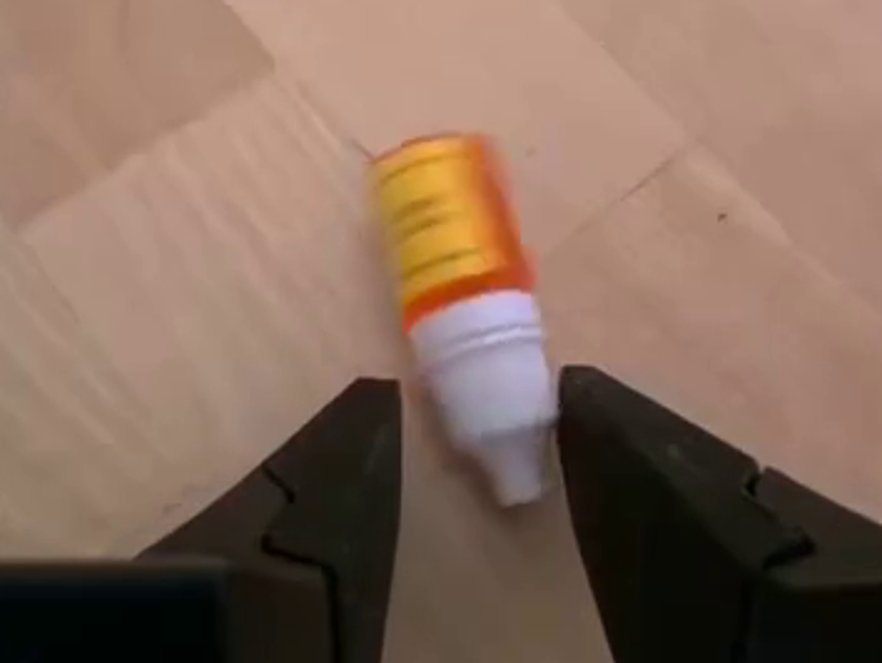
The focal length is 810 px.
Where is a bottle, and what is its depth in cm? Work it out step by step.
Location: (459, 265)
Endpoints: (426, 137), (518, 502)
Size in pixels = sqrt((518 - 426)**2 + (502 - 137)**2) = 376 px
Real size ~ 5.0 cm
Distance from the camera = focal length * real size / size in pixels = 810 * 5.0 / 376 = 10.8 cm
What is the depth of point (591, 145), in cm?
12.8
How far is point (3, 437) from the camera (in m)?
0.10
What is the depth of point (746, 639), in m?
0.06
